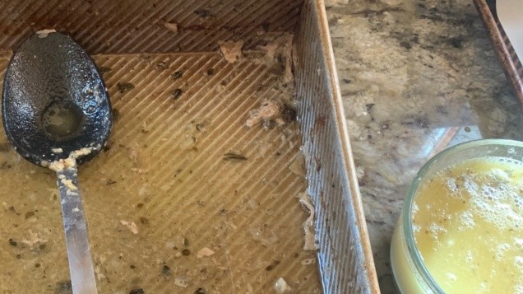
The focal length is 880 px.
Need the closer of pixel (381,0) and the metal spoon handle at (76,234) to the camera.
Answer: metal spoon handle at (76,234)
Tell me how far it is between pixel (256,110) and the spoon bowl at (55,101). Use centimeters. Number only.
Answer: 13.5
Does the spoon bowl at (55,101) fall at a range of less than 100cm from the camera? Answer yes or no.
Answer: yes
Along the viewing direction, how far away is pixel (105,11), in centimeters? Number only.
Answer: 57.8
Let me check the distance from pixel (381,0) to the metal spoon handle at (76,234). Use centimeters. Number only.
Answer: 28.9
Calculate the distance from pixel (186,229) to pixel (105,11). Use centimeters. Number only.
Answer: 15.3
what depth is pixel (186,229) at
Use centimeters. Number only.
Answer: 55.5
